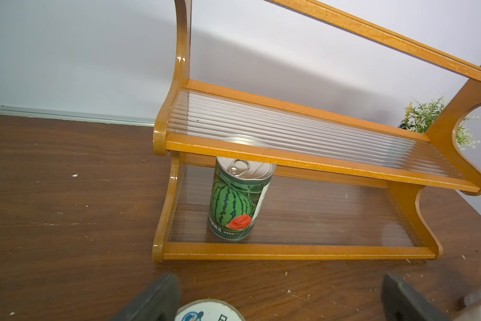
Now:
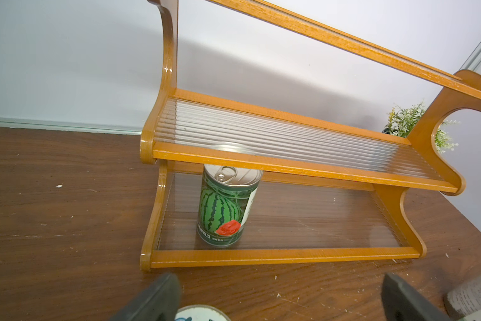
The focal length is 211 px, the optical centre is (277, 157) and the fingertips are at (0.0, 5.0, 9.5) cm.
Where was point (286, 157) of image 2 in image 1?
[299, 151]
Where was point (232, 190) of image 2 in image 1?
[245, 184]
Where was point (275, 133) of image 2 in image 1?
[288, 126]
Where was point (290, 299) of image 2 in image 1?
[301, 295]
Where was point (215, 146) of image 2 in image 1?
[228, 138]
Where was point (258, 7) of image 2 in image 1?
out of view
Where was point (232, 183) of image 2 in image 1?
[244, 176]
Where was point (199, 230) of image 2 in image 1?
[210, 223]
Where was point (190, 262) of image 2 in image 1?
[201, 254]
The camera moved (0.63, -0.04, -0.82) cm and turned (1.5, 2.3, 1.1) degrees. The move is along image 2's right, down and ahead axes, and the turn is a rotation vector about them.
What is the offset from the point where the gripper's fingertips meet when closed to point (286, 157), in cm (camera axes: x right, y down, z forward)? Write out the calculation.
Match in image 1: (299, 151)
Lens distortion: small
Without the rotation = (299, 151) rotated by (-1.5, -2.3, -1.1) degrees = (290, 156)
Parallax in x = 290 - 286 = 4 px, too small to triangulate
Estimated depth: about 27.6 cm
Right of the camera = (x - centre x) * depth / focal length = (286 - 277) * 27.6 / 211 = 1.2 cm
Down from the camera = (y - centre y) * depth / focal length = (157 - 157) * 27.6 / 211 = 0.0 cm
From the fingertips = (right, down, depth) - fingertips = (1.2, 0.0, 27.6) - (0.0, 5.0, 9.5) = (1.2, -5.0, 18.1) cm
Would closing now pinch that exact spot? no
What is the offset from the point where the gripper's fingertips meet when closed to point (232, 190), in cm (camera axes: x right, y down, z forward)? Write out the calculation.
Match in image 1: (245, 184)
Lens distortion: small
Without the rotation = (245, 184) rotated by (-1.5, -2.3, -1.1) degrees = (237, 191)
Parallax in x = 237 - 232 = 5 px, too small to triangulate
Estimated depth: about 24.8 cm
Right of the camera: about -5.2 cm
Down from the camera: about 3.6 cm
From the fingertips = (right, down, depth) - fingertips = (-5.2, 3.6, 24.8) - (0.0, 5.0, 9.5) = (-5.2, -1.4, 15.3) cm
Would closing now pinch that exact spot? no
